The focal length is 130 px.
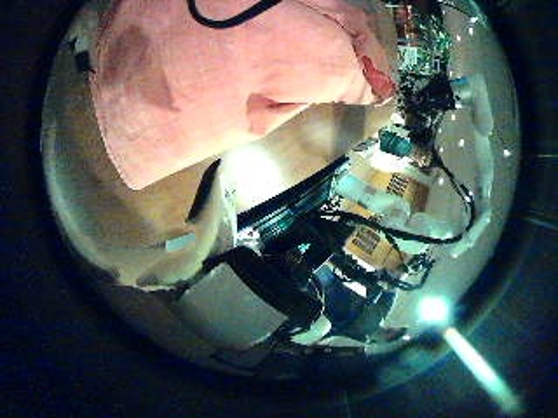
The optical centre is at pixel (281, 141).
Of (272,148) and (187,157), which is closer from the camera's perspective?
(187,157)

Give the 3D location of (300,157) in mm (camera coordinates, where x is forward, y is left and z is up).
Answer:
(227, -34, -29)

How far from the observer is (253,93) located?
12.9 centimetres

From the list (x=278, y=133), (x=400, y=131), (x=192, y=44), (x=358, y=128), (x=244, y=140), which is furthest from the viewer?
(x=400, y=131)

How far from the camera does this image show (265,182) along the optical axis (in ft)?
0.643

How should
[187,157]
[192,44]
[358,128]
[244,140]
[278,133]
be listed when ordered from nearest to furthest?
[192,44], [187,157], [244,140], [278,133], [358,128]

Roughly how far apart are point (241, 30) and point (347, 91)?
0.161 metres

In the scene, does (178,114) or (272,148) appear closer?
(178,114)

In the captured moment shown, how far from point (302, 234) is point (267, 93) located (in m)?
0.538

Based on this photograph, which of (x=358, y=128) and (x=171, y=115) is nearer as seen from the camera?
(x=171, y=115)

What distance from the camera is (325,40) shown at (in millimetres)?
130

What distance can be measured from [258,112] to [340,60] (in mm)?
129

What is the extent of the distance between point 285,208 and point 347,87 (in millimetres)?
335

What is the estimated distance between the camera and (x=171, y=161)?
84 millimetres

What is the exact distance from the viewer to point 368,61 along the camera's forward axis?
0.570 feet

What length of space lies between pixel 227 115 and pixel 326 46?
14.1 centimetres

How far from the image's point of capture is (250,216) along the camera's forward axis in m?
0.309

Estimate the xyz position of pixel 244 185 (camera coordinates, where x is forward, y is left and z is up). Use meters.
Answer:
(0.174, 0.050, -0.062)

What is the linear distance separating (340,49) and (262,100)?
126 millimetres

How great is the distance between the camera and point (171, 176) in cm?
11.0

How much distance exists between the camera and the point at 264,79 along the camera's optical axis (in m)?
0.128

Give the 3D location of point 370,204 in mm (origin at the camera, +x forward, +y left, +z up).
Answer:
(382, -318, -226)

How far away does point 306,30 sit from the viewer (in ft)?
0.382
